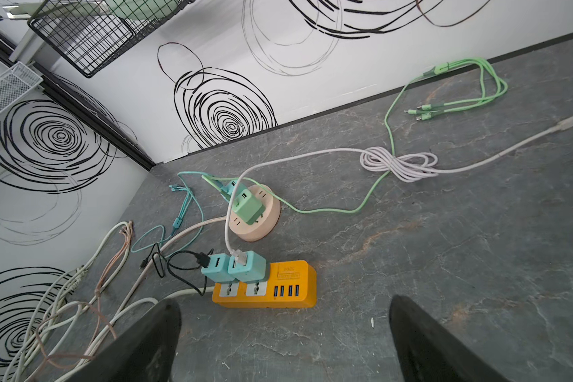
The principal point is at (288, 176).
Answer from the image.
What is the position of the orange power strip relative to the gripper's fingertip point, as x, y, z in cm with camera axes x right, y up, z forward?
(0.6, -8.6, 20.0)
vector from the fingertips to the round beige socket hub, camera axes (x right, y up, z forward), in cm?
(-5.4, -3.6, 29.2)
